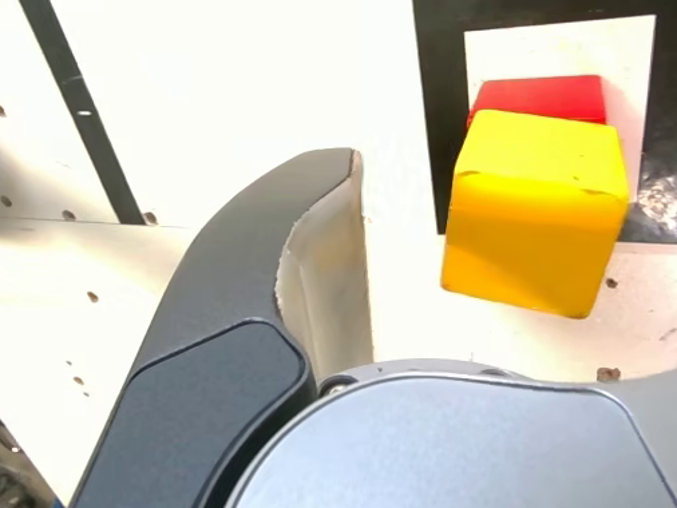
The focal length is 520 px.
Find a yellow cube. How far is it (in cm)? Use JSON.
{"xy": [535, 211], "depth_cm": 12.4}
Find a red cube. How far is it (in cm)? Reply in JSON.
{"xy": [538, 96], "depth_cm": 17.3}
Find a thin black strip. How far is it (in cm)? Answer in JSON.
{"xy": [68, 68], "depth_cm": 25.9}
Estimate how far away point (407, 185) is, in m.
0.229
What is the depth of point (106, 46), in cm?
24.4
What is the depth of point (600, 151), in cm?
13.3
